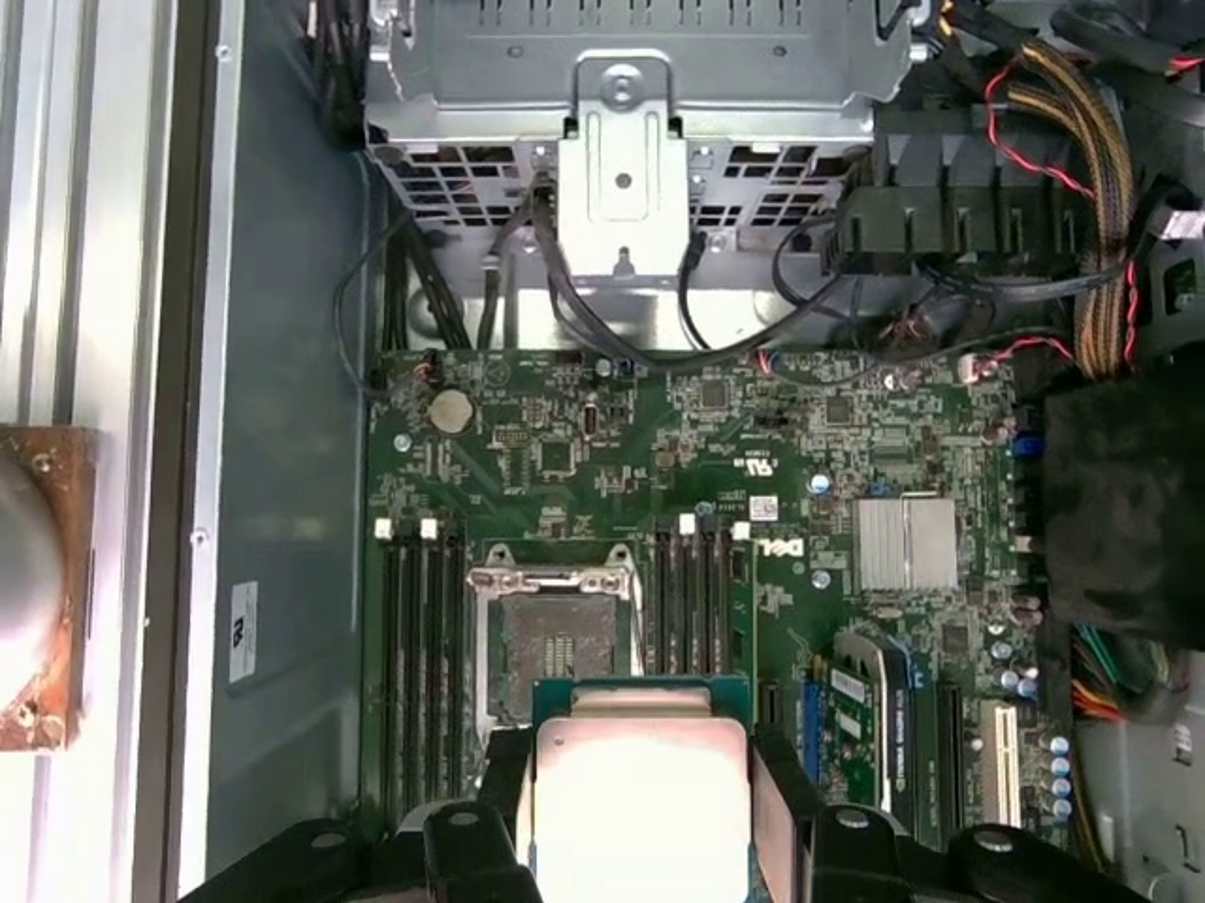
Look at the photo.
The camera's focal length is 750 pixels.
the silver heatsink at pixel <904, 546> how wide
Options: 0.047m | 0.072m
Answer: 0.047m
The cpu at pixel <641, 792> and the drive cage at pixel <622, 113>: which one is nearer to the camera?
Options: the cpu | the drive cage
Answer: the cpu
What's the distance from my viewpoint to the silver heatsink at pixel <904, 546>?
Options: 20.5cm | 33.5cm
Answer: 33.5cm
